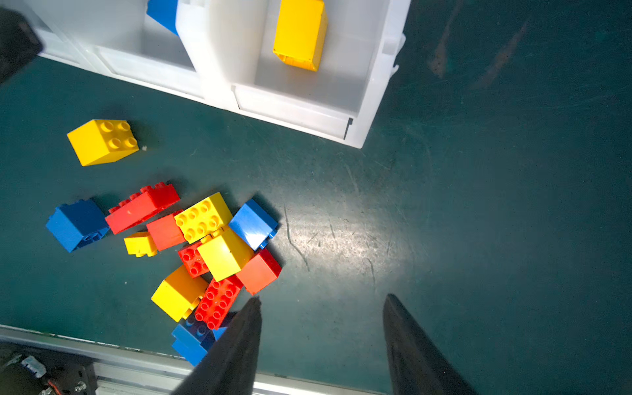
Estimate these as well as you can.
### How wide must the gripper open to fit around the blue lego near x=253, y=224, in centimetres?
4.3cm wide.

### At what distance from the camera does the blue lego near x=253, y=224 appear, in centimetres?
It's about 22.6cm away.

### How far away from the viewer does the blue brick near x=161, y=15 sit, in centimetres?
Approximately 17.8cm.

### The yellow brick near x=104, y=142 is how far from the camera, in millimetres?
The depth is 216mm.

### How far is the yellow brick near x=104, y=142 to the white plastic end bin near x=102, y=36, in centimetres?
8.7cm or so.

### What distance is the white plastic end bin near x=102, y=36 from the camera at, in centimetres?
18.6cm.

